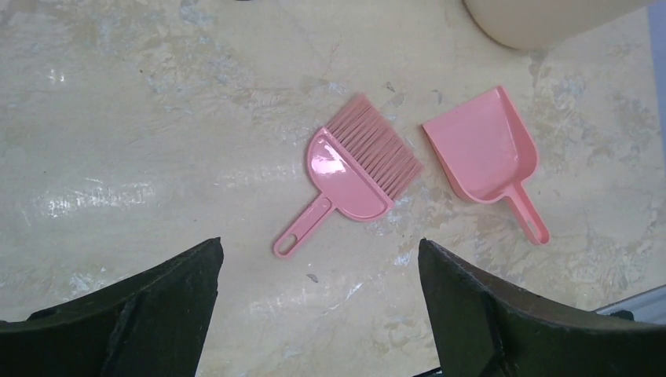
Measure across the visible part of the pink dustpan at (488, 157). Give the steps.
True size ≈ 19.3 cm
Edges: (462, 105), (530, 241)
Apparent size = √((530 − 462)² + (241 − 105)²) = 152 px
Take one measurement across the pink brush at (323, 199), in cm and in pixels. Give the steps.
True size ≈ 19.2 cm
Edges: (273, 247), (394, 132)
Apparent size = √((394 − 273)² + (247 − 132)²) = 167 px
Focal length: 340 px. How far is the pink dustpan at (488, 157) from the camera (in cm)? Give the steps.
Distance from the camera = focal length × true size / apparent size = 340 × 19.3 / 152 = 43.2 cm
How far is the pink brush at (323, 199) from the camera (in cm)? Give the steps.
Distance from the camera = focal length × true size / apparent size = 340 × 19.2 / 167 = 39.1 cm
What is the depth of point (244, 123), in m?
0.342
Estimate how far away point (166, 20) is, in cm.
32.0
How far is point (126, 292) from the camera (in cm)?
8.8
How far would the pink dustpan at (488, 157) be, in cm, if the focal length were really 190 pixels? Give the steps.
Distance from the camera = focal length × true size / apparent size = 190 × 19.3 / 152 = 24.1 cm
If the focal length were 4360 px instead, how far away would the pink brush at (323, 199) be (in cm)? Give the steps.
Distance from the camera = focal length × true size / apparent size = 4360 × 19.2 / 167 = 501.3 cm
